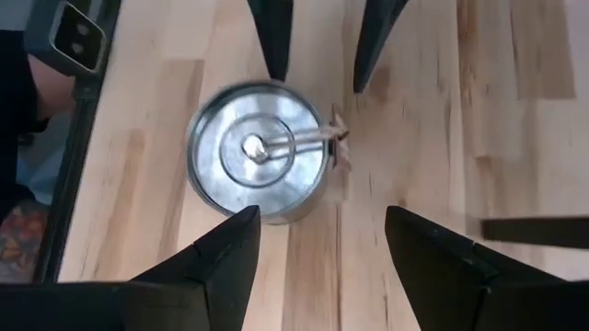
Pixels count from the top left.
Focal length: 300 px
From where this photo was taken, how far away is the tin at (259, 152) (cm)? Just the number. 15.2
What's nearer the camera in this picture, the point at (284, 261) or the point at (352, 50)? point at (284, 261)
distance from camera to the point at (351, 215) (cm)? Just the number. 22.8
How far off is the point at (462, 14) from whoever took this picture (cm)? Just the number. 25.8
